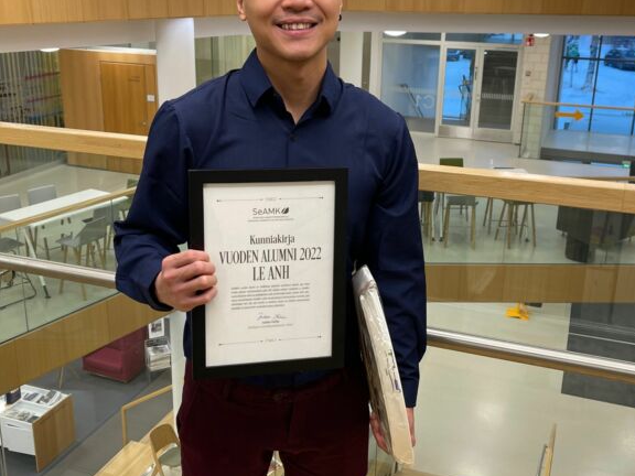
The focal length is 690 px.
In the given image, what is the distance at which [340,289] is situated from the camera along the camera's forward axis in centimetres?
135

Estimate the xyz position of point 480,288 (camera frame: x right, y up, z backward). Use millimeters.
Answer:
(550, -169, -2356)

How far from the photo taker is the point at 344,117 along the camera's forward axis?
138 centimetres

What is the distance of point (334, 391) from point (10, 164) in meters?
2.32

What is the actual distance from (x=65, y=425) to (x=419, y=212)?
2828 mm

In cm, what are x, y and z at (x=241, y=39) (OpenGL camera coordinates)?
(-138, 365, -1256)

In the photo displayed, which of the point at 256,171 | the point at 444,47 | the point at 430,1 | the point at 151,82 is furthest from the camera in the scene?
the point at 444,47

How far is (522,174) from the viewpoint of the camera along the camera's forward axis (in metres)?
1.90

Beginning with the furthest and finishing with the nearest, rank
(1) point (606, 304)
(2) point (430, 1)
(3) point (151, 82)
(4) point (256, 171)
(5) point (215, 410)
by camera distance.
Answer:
(3) point (151, 82), (2) point (430, 1), (1) point (606, 304), (5) point (215, 410), (4) point (256, 171)

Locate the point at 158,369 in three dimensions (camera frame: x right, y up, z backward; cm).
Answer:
(-114, -94, -501)

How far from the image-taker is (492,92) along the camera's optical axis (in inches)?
680

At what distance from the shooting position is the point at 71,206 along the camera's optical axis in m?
3.34

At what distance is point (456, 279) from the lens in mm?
2270

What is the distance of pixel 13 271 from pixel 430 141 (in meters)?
15.6

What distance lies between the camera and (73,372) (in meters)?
3.44

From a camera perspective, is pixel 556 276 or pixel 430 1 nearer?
pixel 556 276

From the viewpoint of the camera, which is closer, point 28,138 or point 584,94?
point 28,138

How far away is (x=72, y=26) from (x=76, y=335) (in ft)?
18.2

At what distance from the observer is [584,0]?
10.2 m

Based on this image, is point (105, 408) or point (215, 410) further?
point (105, 408)

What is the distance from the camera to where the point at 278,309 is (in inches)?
52.7

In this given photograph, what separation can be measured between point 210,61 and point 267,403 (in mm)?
11966

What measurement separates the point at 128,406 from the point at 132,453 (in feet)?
7.66
